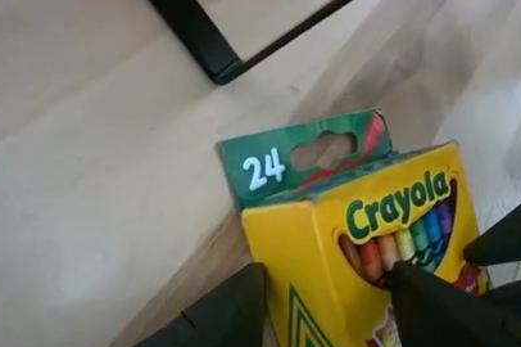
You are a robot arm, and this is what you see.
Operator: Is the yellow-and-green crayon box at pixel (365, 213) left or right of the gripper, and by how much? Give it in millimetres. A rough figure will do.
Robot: 7 millimeters to the right
